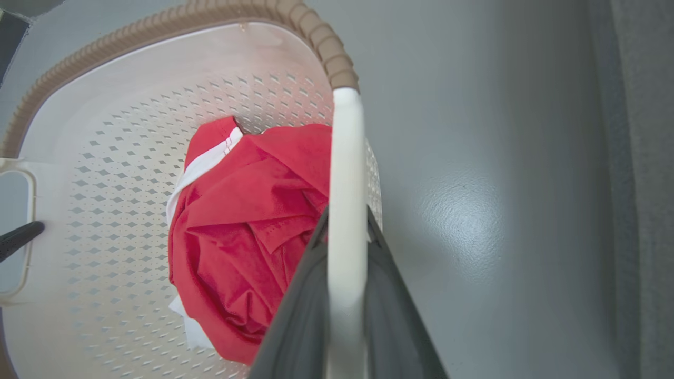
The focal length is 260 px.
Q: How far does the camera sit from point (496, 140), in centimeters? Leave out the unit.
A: 20.0
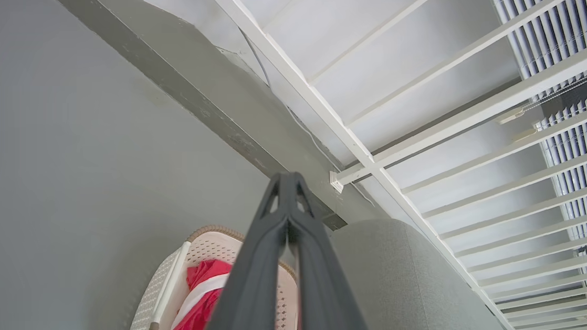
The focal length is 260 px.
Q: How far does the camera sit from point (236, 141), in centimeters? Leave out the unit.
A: 74.5
